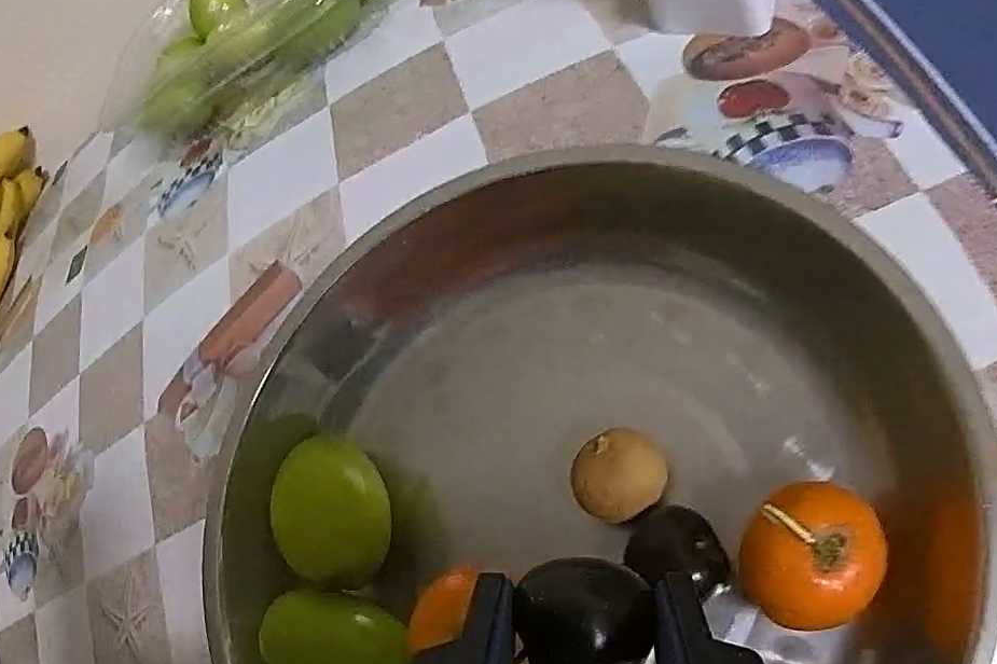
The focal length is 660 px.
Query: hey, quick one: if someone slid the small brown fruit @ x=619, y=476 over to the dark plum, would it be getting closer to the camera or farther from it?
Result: closer
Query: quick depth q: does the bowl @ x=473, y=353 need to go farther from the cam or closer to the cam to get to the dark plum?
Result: closer
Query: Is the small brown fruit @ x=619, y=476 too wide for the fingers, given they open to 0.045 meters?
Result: no
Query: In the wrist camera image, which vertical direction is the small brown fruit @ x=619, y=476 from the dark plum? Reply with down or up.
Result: up
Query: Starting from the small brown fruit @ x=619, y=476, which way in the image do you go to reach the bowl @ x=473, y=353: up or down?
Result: up
